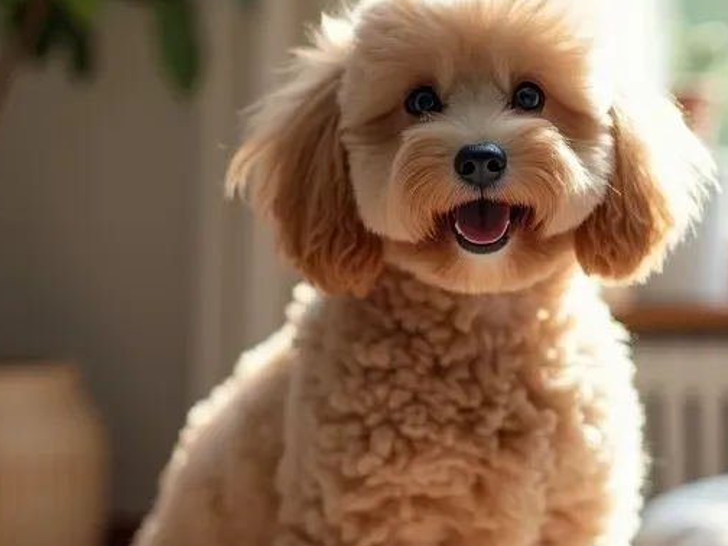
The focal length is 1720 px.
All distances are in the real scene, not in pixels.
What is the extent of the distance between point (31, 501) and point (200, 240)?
0.64 metres

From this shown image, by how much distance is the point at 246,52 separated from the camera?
3.60 m

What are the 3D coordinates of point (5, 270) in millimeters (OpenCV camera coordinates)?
(-832, -3, 4087)

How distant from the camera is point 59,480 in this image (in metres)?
3.36

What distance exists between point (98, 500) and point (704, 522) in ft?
4.70

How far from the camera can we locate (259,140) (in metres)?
1.70

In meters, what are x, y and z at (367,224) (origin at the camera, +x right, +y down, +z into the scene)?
(0.00, -0.04, 1.58)

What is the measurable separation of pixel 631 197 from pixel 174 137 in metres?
2.41

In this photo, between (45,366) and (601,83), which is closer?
(601,83)

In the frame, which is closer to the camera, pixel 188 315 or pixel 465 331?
pixel 465 331

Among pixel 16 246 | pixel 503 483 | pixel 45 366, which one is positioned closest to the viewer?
pixel 503 483

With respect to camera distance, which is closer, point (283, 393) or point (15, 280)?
point (283, 393)

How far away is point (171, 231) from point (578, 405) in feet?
7.80

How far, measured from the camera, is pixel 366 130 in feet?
5.31

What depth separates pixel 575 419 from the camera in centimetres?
164

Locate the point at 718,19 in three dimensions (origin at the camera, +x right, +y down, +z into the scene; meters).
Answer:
(0.75, -0.54, 3.66)

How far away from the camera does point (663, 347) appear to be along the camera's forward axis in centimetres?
321

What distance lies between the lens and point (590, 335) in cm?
171

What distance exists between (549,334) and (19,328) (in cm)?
260

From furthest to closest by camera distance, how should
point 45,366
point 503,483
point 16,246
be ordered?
1. point 16,246
2. point 45,366
3. point 503,483

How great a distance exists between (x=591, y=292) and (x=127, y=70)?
2374 mm

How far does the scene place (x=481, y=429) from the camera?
160 centimetres

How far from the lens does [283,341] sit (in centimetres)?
188
